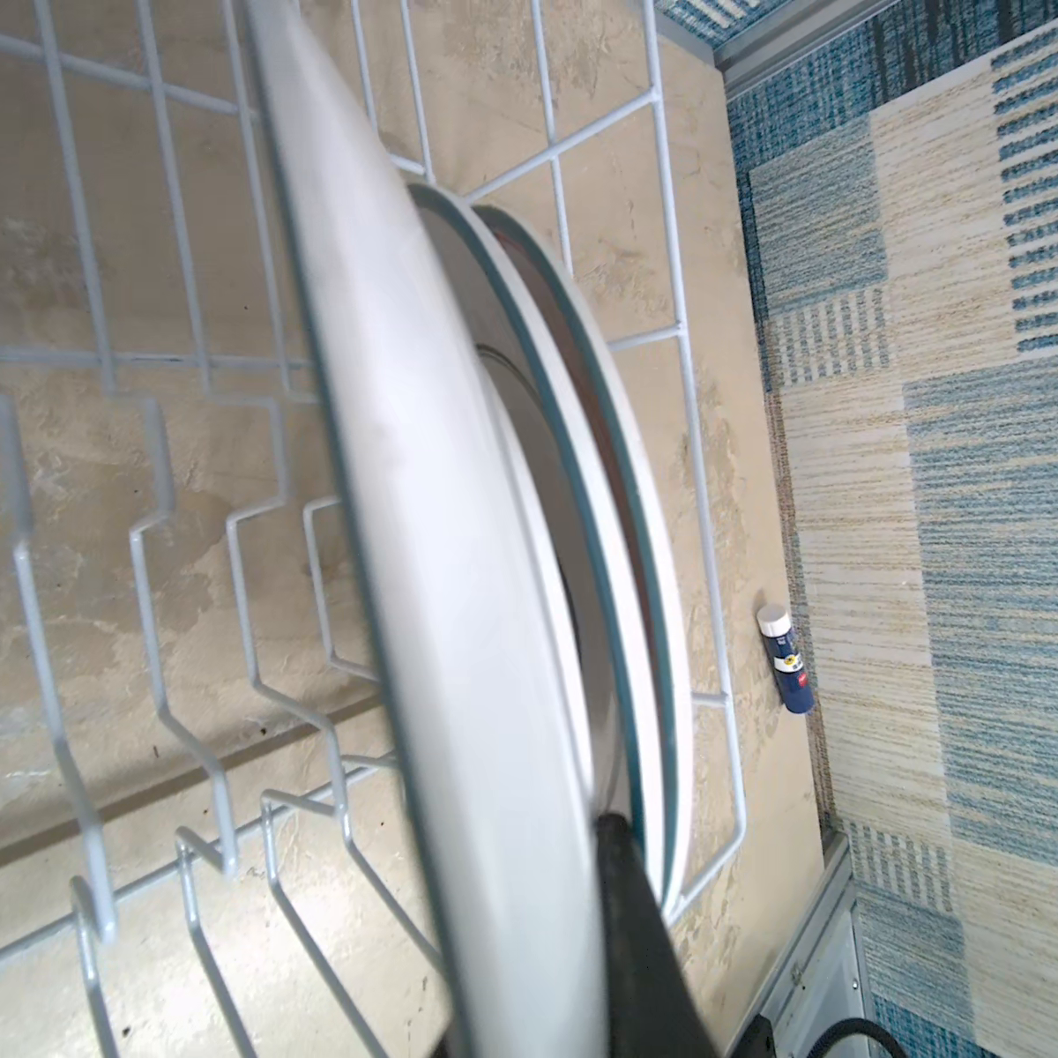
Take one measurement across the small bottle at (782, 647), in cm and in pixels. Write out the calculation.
True size ≈ 10.2 cm
Edges: (769, 604), (803, 713)
Apparent size = √((803 - 769)² + (713 - 604)²) = 114 px
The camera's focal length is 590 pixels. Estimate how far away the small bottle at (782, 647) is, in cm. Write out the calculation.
Distance from the camera = focal length · true size / apparent size = 590 · 10.2 / 114 = 52.8 cm
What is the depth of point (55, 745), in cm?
18.1
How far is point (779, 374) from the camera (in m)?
0.591
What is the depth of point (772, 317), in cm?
58.6
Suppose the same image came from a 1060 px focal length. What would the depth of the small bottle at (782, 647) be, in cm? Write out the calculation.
Distance from the camera = focal length · true size / apparent size = 1060 · 10.2 / 114 = 94.8 cm
